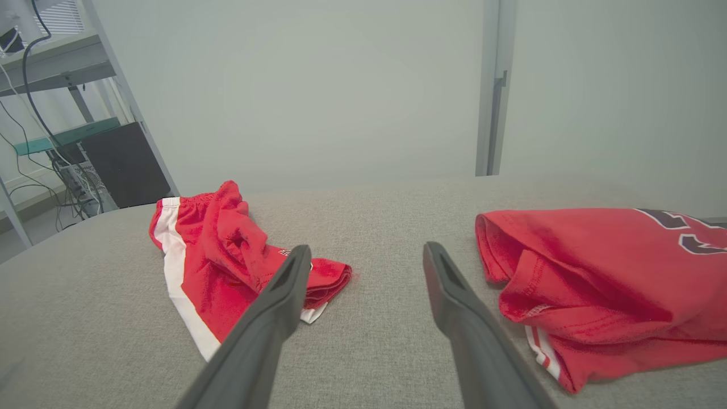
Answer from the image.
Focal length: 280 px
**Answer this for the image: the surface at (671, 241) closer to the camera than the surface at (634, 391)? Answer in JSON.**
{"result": false}

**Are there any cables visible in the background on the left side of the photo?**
Yes, there are.

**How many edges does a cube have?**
A cube has twelve edges.

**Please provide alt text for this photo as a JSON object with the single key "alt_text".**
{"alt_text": "Two crumpled red garments with white details lie on a grey surface in front of pale panels, with two dark gripper fingers in the foreground."}

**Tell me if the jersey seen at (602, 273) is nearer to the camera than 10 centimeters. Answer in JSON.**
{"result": false}

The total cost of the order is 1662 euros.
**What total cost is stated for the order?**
1662 euros

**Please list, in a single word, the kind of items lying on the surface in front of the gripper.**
Clothing

